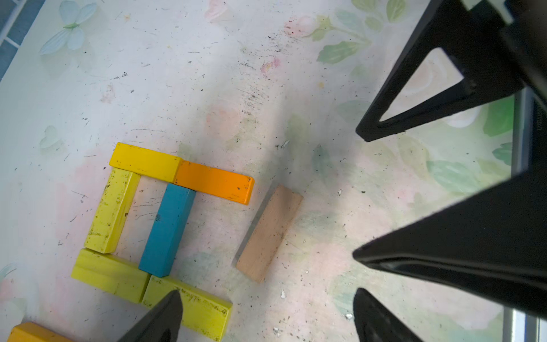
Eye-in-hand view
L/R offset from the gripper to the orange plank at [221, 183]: 2.0 in to the left
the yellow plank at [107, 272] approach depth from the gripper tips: 3.1 in
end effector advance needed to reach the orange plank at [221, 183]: 4.9 in
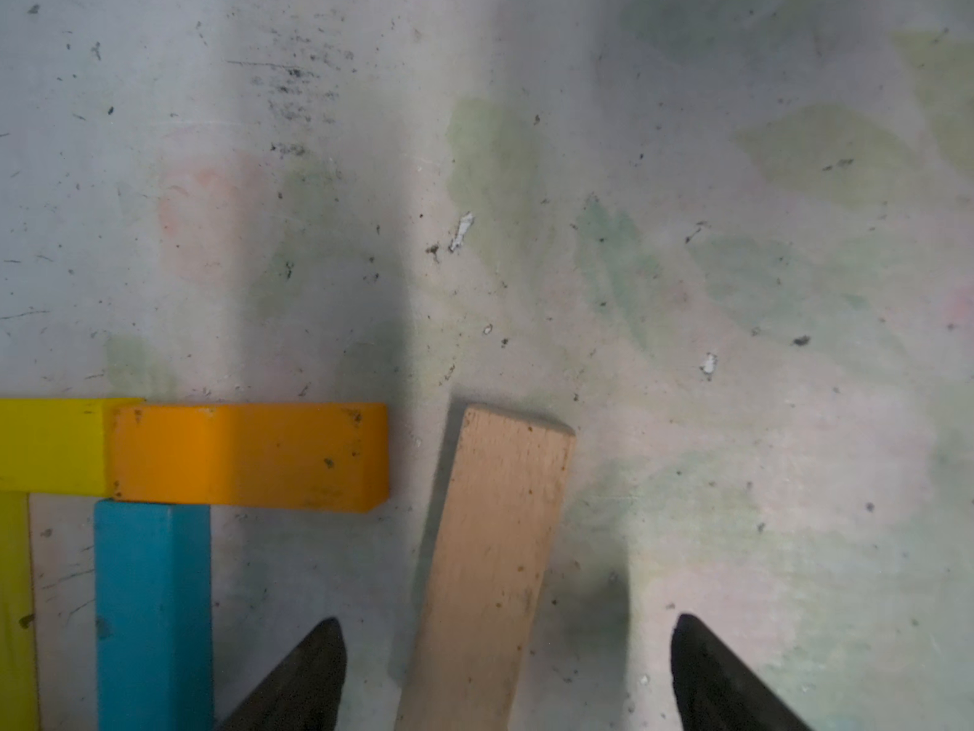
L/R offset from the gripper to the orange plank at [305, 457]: 2.2 in to the left
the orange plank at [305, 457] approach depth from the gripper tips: 1.3 in
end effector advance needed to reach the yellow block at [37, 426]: 2.0 in
